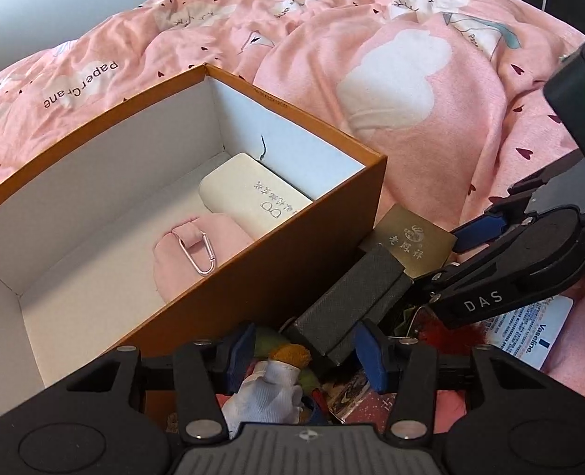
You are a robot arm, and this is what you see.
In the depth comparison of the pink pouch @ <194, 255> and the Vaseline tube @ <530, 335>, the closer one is the Vaseline tube.
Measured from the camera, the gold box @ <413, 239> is 242 mm away.
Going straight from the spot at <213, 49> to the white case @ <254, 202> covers 407 mm.
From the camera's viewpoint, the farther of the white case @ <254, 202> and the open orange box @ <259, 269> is the white case.
